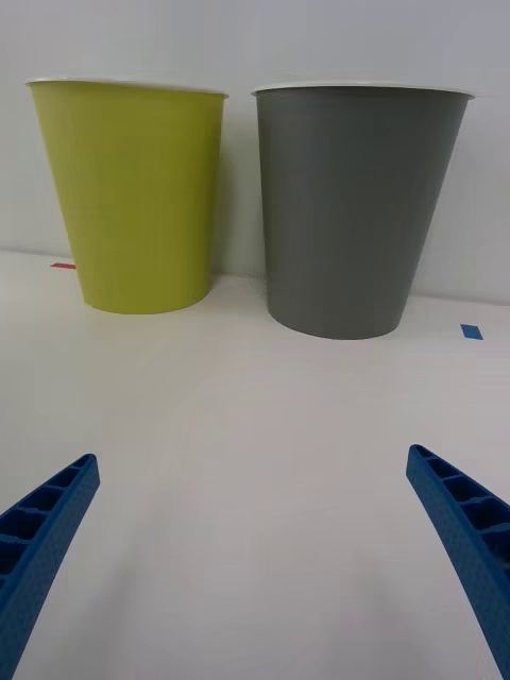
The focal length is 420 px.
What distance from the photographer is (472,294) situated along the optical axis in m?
0.555

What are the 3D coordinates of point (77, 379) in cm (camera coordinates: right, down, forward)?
(-14.9, 3.3, 35.1)

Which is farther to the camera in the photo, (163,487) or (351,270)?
(351,270)

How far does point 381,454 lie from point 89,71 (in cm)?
56.7

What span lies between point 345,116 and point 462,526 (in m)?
0.318

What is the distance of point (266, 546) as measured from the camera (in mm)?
215

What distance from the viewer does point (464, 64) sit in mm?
442

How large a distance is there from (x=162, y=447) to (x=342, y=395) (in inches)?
5.96

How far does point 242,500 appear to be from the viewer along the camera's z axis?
24.2 cm

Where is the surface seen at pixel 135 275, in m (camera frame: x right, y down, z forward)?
(-0.128, -0.071, 0.452)

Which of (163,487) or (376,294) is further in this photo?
(376,294)

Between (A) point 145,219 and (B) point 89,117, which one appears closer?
(B) point 89,117

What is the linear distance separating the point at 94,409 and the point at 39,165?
0.467m

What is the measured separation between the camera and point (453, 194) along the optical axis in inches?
19.85

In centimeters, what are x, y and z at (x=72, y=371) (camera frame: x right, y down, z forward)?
(-15.8, 2.7, 36.3)

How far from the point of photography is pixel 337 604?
19.0cm

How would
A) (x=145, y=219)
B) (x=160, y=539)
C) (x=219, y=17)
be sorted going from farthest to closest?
(x=219, y=17)
(x=145, y=219)
(x=160, y=539)

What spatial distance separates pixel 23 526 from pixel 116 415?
0.631 ft

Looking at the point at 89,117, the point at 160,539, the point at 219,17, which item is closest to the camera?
the point at 160,539

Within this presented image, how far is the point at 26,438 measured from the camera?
0.283 metres

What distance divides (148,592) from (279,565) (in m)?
0.064

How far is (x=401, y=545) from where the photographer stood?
0.219 m

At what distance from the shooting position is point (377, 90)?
316 mm
